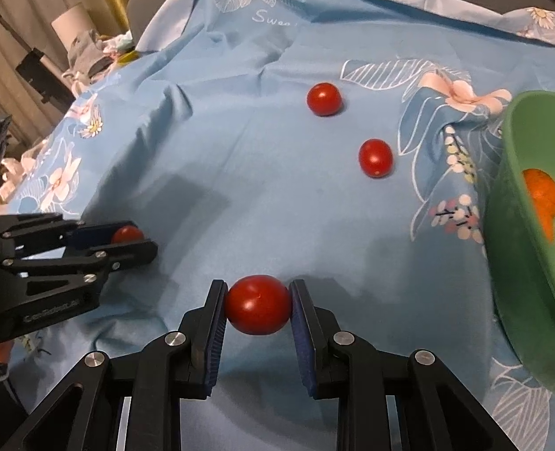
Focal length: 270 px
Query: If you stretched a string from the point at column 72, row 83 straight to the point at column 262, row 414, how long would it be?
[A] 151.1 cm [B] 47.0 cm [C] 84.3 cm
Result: [C] 84.3 cm
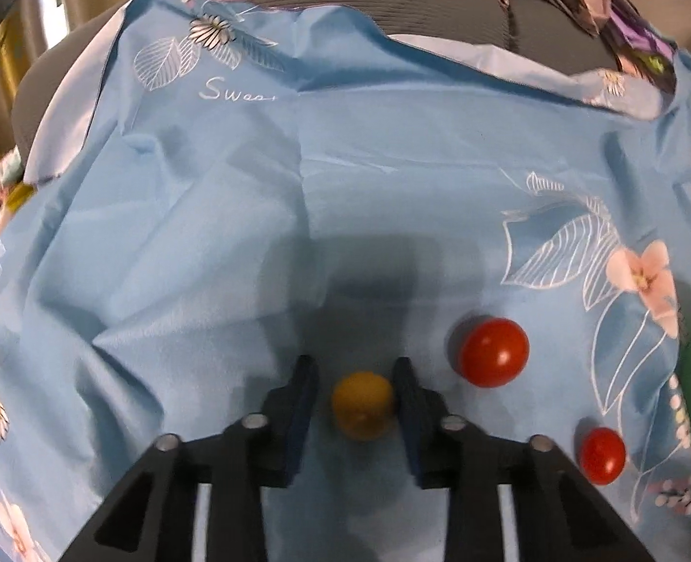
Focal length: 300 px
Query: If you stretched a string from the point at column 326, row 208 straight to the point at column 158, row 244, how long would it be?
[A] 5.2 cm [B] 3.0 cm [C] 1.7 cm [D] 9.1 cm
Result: [D] 9.1 cm
